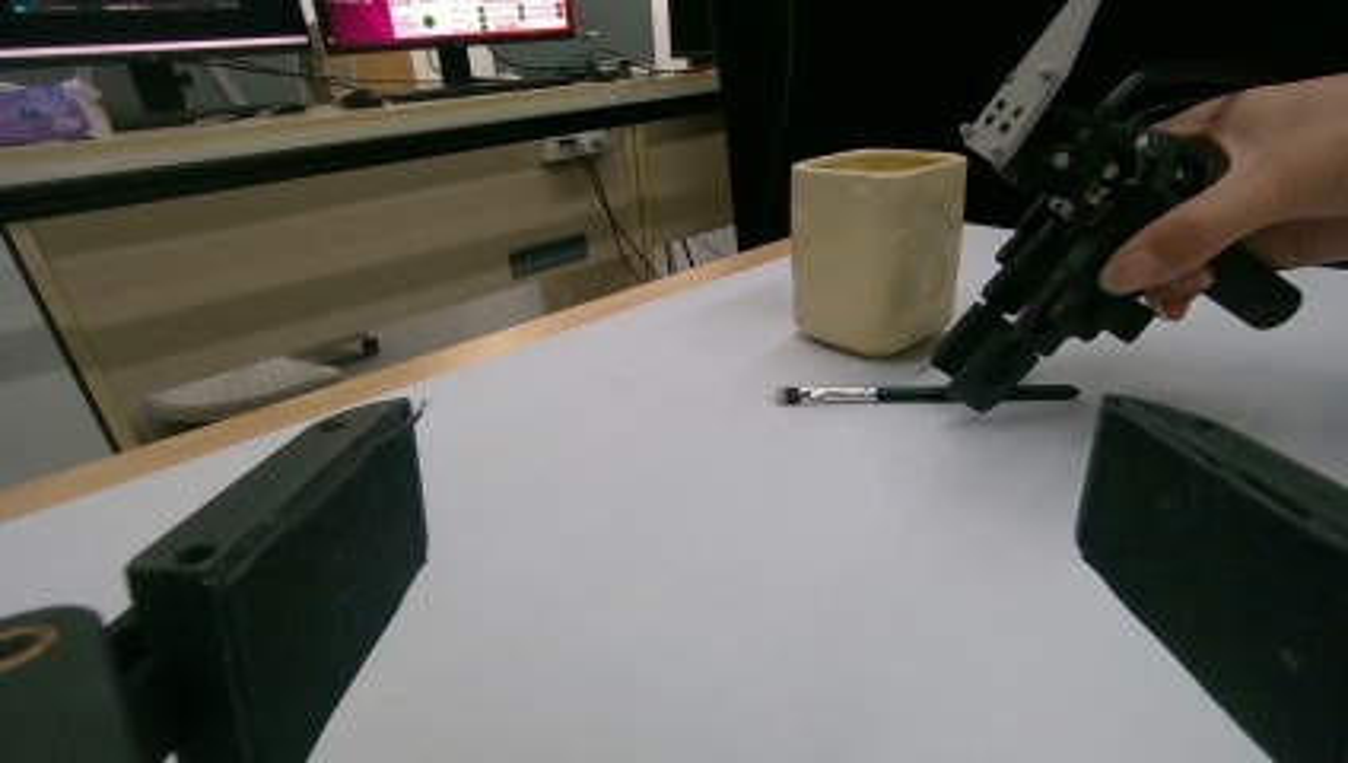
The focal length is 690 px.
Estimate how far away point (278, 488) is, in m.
0.070
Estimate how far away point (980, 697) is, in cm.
19.9
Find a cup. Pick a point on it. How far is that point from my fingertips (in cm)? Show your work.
Where the fingertips would meet: pixel (734, 427), depth: about 11.4 cm
Cup: pixel (879, 198), depth: about 36.7 cm
Forward = object depth - fingertip depth = 36.7 - 11.4 = 25.3 cm
Right of the fingertips: about 9.9 cm
Down from the fingertips: about -10.5 cm
Straight-line distance = sqrt(forward^2 + right^2 + down^2) = sqrt(25.3^2 + 9.9^2 + (-10.5)^2) = 29.1 cm
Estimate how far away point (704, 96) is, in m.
1.414
